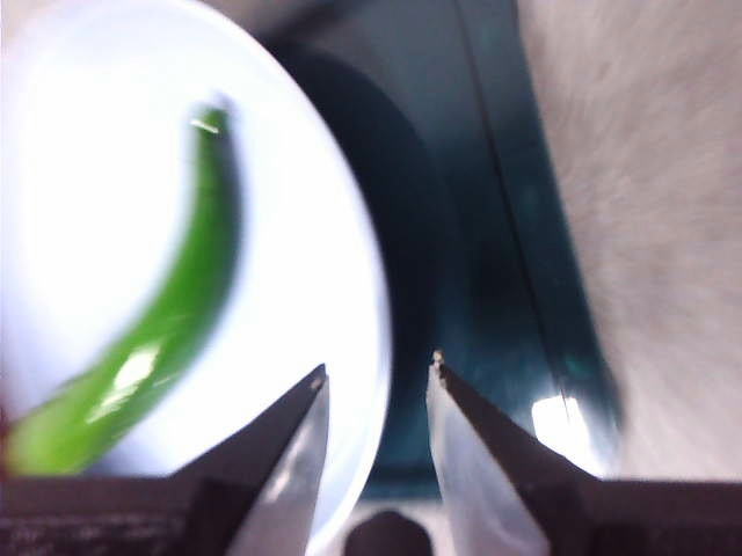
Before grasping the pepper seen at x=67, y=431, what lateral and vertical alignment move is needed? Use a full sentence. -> In the wrist camera view, aligning the jaws with the pepper seen at x=67, y=431 takes a move of 11.9 centimetres to the left and 5.5 centimetres down.
